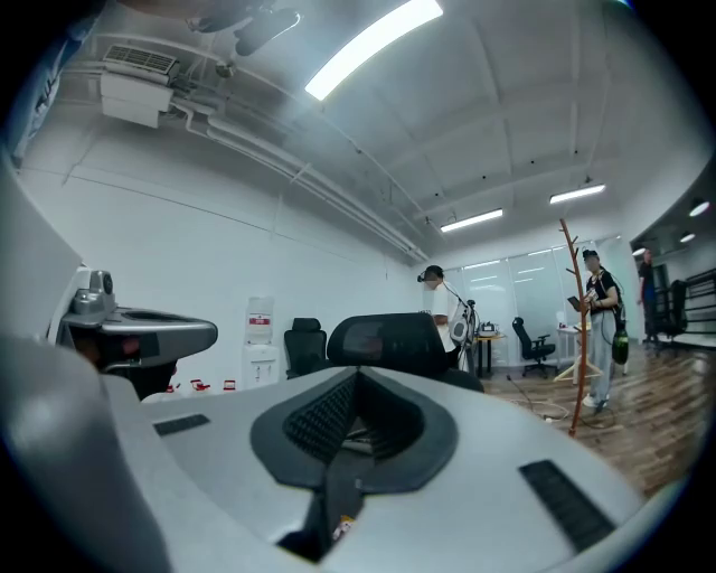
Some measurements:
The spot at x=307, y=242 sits 212 cm from the camera.
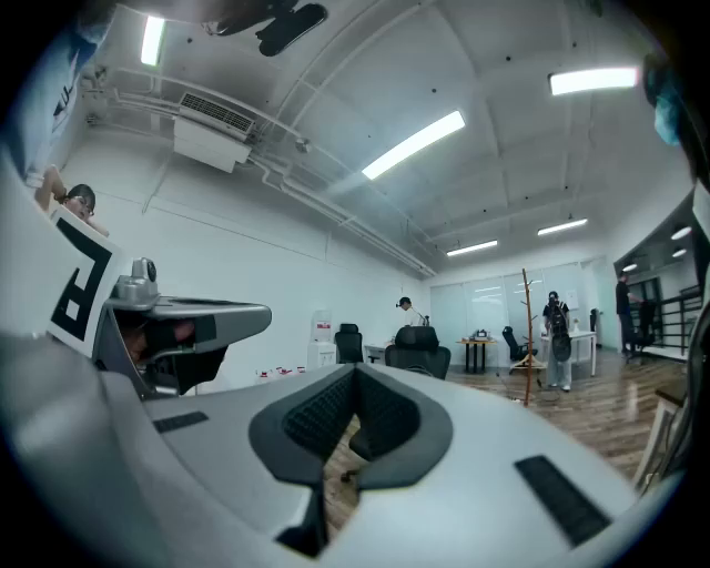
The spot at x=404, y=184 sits 273 cm from the camera.
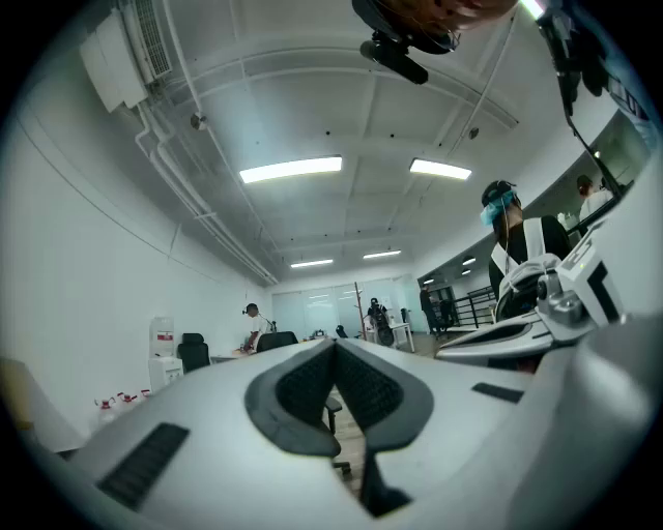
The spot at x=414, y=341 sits 402 cm from the camera.
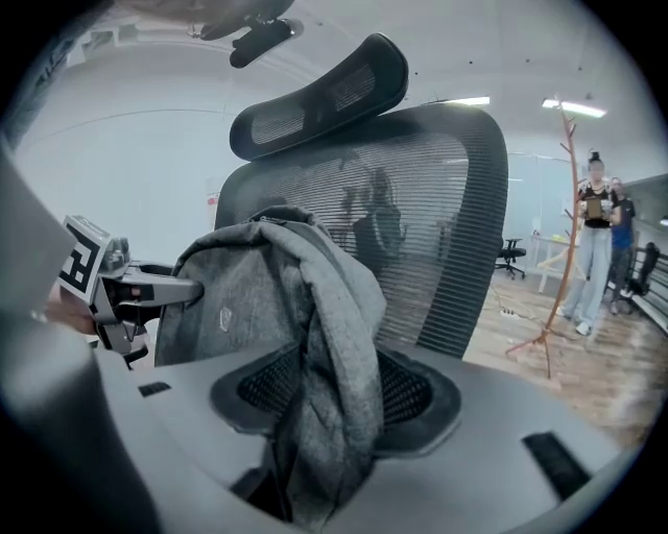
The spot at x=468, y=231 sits 12 cm from the camera.
